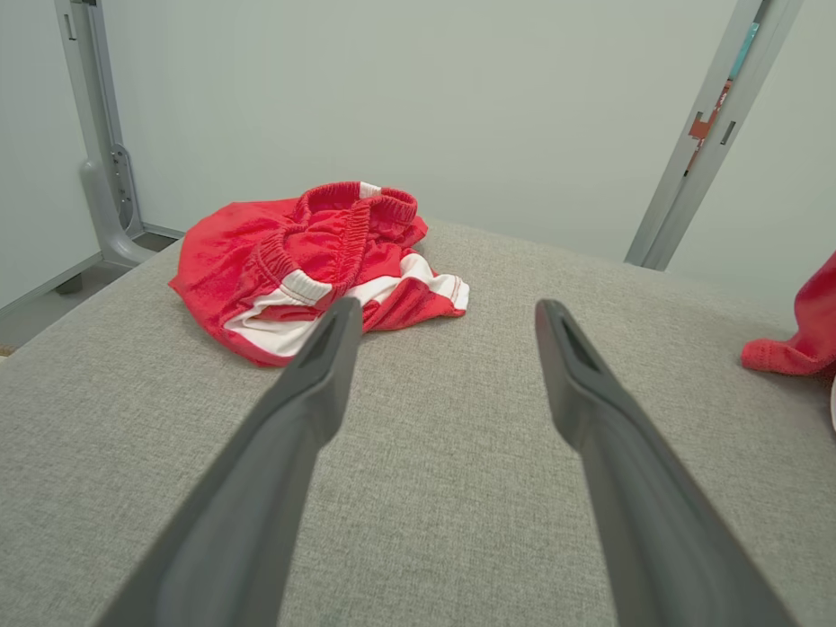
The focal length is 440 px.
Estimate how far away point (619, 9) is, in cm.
58.5
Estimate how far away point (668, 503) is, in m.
0.06
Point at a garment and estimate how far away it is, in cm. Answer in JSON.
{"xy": [280, 255], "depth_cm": 24.1}
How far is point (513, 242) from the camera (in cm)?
45.9
